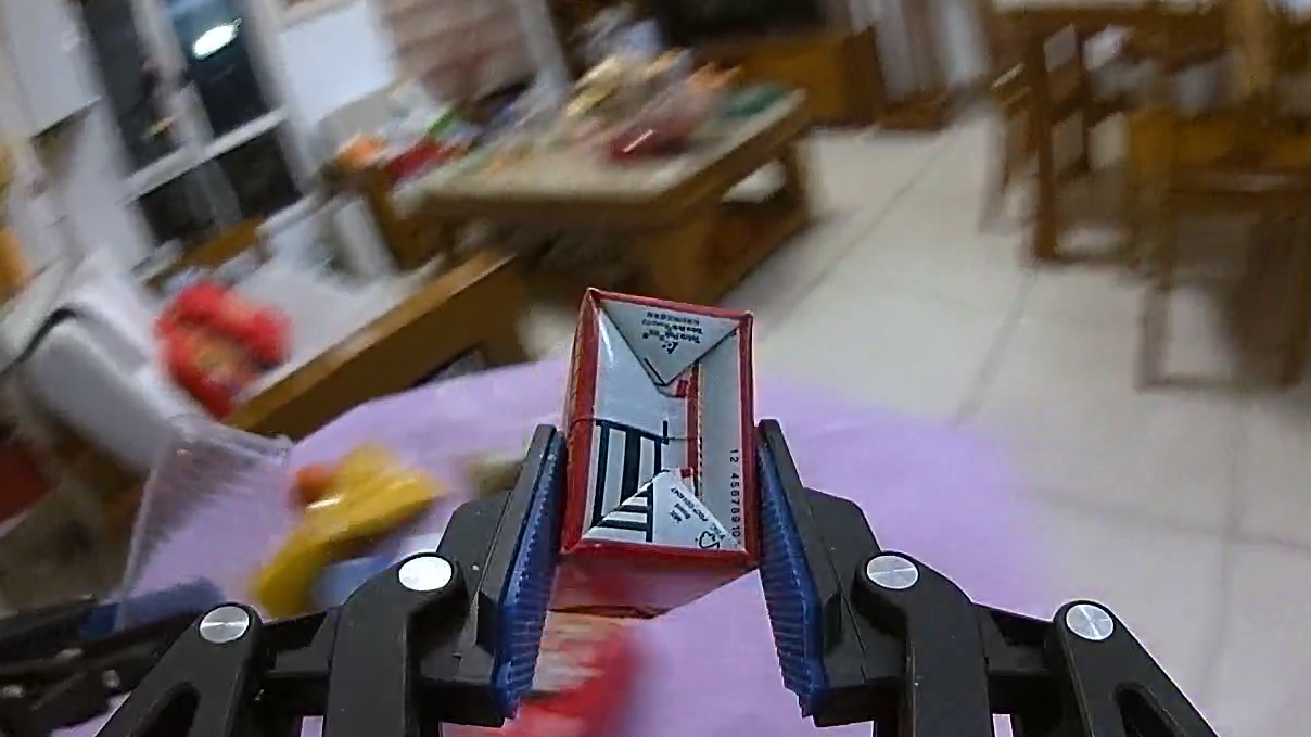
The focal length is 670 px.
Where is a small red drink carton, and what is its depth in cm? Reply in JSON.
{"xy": [659, 433], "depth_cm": 10.8}
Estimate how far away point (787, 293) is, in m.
2.040
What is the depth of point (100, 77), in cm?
254.0
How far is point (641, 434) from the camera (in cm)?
10.7
